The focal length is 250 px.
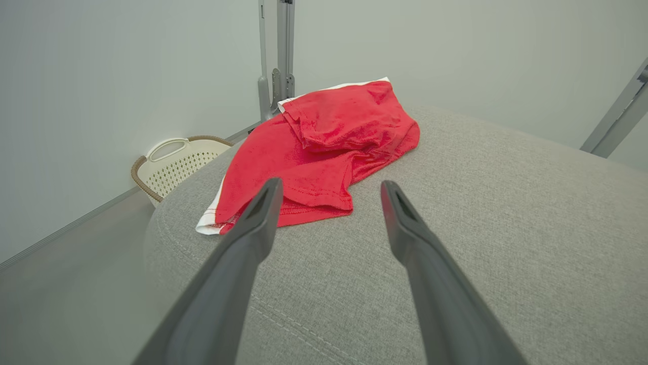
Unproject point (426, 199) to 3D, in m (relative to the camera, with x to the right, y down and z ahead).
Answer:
(0.109, 0.027, 0.257)

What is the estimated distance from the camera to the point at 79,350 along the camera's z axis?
0.387 m

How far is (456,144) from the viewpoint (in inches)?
13.72

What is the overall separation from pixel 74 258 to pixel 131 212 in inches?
5.83

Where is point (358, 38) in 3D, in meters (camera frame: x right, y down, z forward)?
(0.114, -0.430, 0.777)

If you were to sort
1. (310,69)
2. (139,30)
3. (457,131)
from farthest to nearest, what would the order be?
(310,69) → (139,30) → (457,131)

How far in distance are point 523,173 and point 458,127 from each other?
0.127 meters

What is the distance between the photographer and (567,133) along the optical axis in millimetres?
634

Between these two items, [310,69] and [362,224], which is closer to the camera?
[362,224]

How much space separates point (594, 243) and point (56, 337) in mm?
782

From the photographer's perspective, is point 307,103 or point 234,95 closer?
point 307,103

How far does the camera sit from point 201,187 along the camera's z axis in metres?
0.274

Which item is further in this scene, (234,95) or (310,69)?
(310,69)

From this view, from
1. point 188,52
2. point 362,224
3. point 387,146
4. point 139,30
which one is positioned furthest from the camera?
point 188,52

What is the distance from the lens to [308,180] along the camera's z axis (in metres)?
0.249

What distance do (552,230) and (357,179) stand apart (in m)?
0.197

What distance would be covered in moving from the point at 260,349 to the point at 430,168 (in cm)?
25.4

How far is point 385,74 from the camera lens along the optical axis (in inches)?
31.14

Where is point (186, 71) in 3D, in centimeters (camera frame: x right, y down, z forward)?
(-35.0, -26.3, 62.2)

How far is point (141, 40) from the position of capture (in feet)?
1.671

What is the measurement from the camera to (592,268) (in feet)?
0.661

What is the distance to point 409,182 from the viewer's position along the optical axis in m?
0.275
